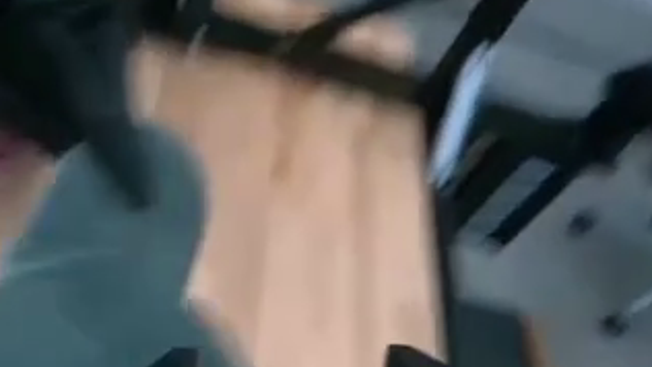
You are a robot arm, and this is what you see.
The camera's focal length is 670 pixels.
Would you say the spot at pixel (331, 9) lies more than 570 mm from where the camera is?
yes
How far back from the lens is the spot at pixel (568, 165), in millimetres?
953 mm
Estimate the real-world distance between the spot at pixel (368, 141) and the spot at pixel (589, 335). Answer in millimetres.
1361 mm
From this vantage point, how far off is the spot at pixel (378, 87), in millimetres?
896 mm
